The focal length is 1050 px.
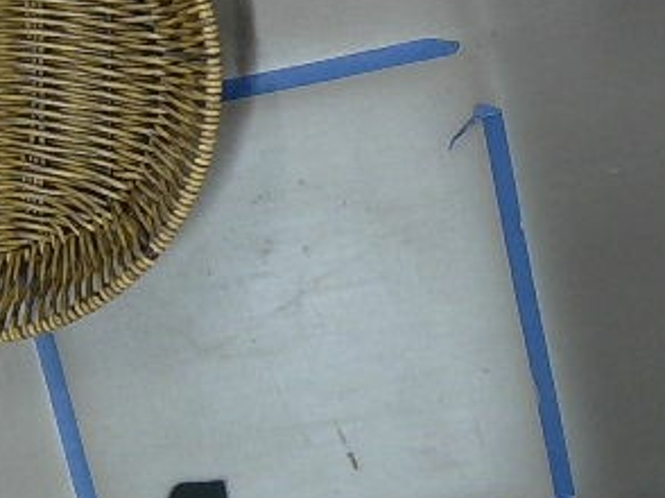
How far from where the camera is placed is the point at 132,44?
1.605ft

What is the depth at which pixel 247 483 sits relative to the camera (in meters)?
0.537

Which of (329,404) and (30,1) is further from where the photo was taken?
(329,404)

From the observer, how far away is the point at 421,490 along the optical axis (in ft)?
1.728

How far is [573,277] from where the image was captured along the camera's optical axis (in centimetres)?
49.3

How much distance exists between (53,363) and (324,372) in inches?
5.24

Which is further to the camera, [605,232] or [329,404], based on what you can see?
[329,404]

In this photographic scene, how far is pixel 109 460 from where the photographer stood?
0.543m

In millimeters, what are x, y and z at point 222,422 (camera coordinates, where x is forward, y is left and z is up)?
(531, 53, -84)

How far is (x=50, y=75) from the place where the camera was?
19.59 inches

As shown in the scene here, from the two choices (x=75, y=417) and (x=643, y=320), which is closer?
(x=643, y=320)

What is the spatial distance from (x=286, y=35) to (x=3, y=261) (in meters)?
0.173

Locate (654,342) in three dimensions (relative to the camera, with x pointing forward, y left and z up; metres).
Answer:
(0.496, -0.155, -0.046)

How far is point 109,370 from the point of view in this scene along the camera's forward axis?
532 mm

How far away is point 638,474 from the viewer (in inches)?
20.13

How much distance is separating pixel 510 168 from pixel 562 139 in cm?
2.8

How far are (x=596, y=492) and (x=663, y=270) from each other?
4.58 inches

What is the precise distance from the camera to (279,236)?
0.507 metres

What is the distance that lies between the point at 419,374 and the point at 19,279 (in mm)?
195

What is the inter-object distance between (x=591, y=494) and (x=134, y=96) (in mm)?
292

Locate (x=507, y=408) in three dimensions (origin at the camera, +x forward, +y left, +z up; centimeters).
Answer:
(51.2, -8.6, -7.8)
